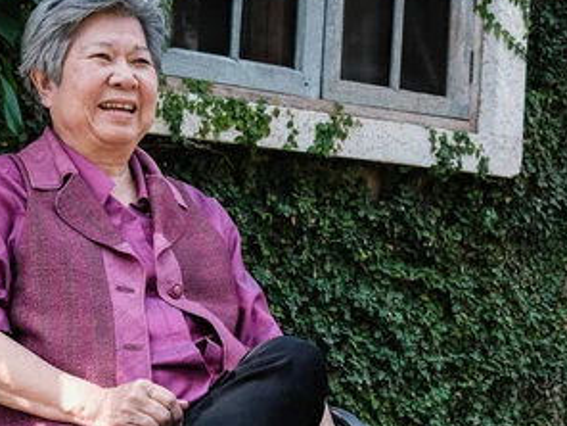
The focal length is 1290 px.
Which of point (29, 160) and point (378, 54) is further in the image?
point (378, 54)

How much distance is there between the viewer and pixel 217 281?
9.15 feet

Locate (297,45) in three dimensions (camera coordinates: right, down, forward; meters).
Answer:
(0.05, -0.55, 4.28)

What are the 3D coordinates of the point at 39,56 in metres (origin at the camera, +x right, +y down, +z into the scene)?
(-0.50, -0.32, 2.74)

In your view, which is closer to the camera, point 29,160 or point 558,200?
point 29,160

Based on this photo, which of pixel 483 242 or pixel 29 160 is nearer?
pixel 29 160

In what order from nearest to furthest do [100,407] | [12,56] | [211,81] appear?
[100,407], [12,56], [211,81]

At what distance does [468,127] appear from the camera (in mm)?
4501

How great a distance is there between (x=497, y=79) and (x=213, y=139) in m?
1.11

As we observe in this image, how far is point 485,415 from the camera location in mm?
4437

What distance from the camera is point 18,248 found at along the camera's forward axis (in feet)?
8.35

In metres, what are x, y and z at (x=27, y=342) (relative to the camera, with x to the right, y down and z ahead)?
(-0.49, 0.25, 2.52)

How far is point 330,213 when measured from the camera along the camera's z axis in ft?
13.5

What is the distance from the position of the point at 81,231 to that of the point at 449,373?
6.81 feet

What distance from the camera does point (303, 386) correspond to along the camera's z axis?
2337 millimetres

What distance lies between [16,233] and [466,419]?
7.43 feet

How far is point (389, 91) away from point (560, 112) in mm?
651

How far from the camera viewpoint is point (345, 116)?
13.5 ft

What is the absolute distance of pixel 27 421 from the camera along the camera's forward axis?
2.44 m

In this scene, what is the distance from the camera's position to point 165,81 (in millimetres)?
3869

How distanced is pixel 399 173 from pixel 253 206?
56 centimetres

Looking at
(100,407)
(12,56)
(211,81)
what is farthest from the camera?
(211,81)

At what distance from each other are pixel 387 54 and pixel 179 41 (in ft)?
2.59
